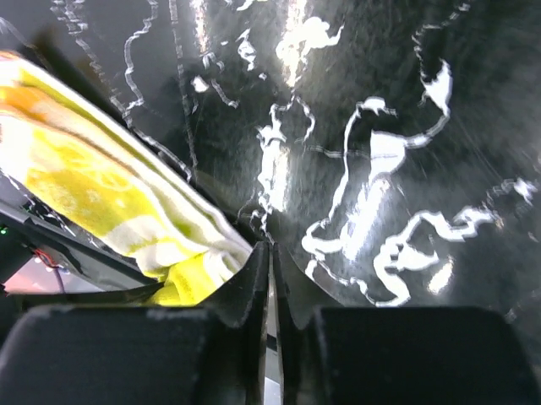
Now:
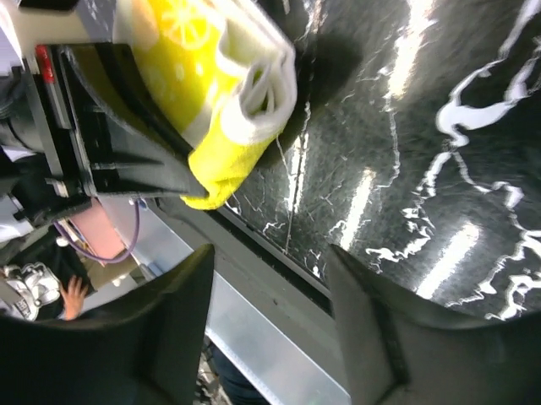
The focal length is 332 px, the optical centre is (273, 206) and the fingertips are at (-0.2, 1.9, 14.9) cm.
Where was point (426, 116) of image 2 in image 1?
[294, 241]
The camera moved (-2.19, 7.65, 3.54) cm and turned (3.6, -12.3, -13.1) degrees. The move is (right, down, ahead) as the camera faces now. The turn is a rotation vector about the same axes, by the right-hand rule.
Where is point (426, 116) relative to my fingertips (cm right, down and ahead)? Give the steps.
In image 1: (294, 241)
Lens distortion: small
Without the rotation = (294, 241) rotated by (-3.6, 12.3, 13.1) degrees = (356, 276)
Disparity in y = 276 - 116 = 160 px
Pixels from centre = 276 - 206 = 70 px
Depth = (focal length * move down - pixels from centre * move ahead) / disparity = (332 * 7.65 - 70 * 3.54) / 160 = (2539.8 - 247.8) / 160 = 2292 / 160 = 14.3 cm
Right of the camera = (x - centre x) * depth / focal length = (426 - 273) * 14.3 / 332 = 6.6 cm
Down from the camera = (y - centre y) * depth / focal length = (116 - 206) * 14.3 / 332 = -3.9 cm
Offset = (right, down, depth) - fingertips = (6.6, -3.9, 14.3) - (-0.2, 1.9, 14.9) = (6.8, -5.8, -0.6) cm
Is that point where the fingertips would close? no
